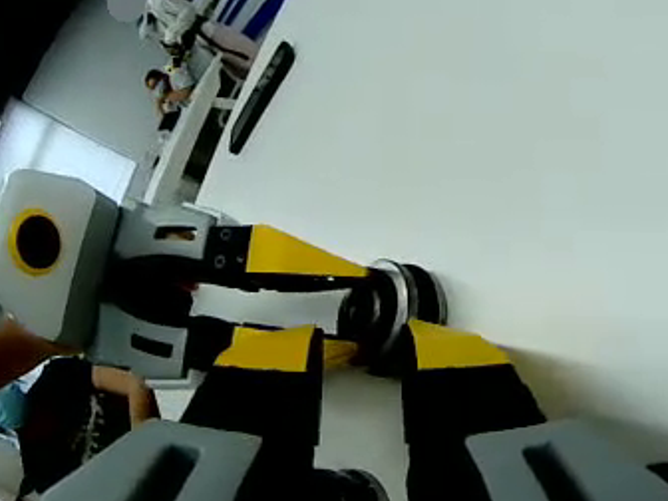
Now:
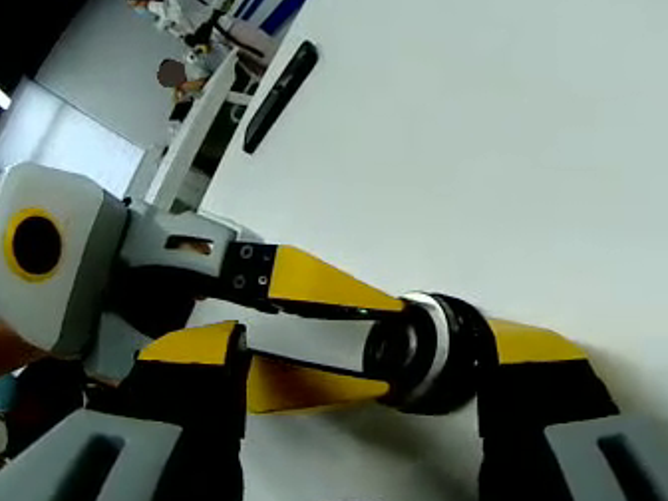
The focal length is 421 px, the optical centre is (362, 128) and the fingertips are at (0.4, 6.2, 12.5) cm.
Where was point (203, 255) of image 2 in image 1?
[188, 241]
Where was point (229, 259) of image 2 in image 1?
[210, 242]
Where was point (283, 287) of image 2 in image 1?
[258, 262]
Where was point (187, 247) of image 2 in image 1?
[174, 236]
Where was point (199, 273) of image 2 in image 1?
[185, 257]
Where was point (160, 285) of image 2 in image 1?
[153, 276]
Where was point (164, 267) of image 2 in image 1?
[154, 256]
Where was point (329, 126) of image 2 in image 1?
[307, 120]
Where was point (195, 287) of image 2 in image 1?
[186, 269]
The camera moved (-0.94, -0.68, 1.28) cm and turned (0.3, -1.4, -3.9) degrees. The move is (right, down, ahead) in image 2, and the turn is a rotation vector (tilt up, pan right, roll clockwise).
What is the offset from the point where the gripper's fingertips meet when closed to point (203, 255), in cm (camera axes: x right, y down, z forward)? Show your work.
In image 1: (188, 241)
Lens distortion: too large to triangulate
Estimated depth: about 15.1 cm
Right of the camera: about -6.2 cm
Down from the camera: about 4.9 cm
Offset = (right, down, depth) - fingertips = (-6.2, 4.9, 15.1) - (0.4, 6.2, 12.5) = (-6.6, -1.3, 2.6) cm
Between the fingers? no
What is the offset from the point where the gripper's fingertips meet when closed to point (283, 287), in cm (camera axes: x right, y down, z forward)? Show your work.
In image 1: (258, 262)
Lens distortion: too large to triangulate
Estimated depth: about 13.2 cm
Right of the camera: about -2.6 cm
Down from the camera: about 5.3 cm
Offset = (right, down, depth) - fingertips = (-2.6, 5.3, 13.2) - (0.4, 6.2, 12.5) = (-3.0, -0.9, 0.7) cm
Between the fingers? maybe
